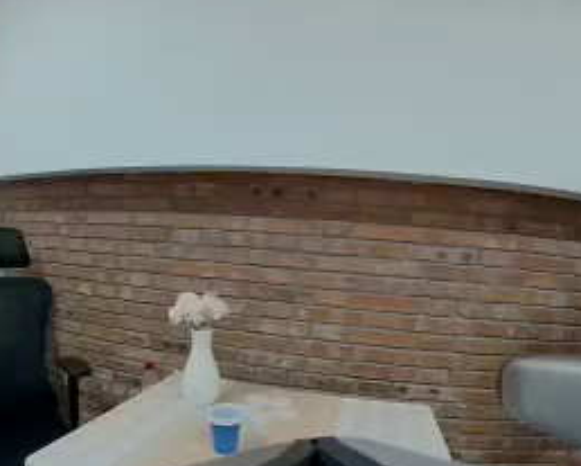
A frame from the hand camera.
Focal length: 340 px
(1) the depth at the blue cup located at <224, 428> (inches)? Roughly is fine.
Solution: Depth: 23 inches.
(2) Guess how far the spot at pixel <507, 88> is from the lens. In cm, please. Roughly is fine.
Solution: Looks like 91 centimetres.
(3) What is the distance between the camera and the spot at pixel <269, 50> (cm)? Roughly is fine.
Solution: Looks like 107 centimetres.
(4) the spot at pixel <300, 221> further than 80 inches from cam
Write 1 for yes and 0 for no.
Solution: 0
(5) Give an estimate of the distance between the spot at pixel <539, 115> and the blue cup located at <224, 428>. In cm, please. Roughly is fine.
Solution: Looks like 120 centimetres.
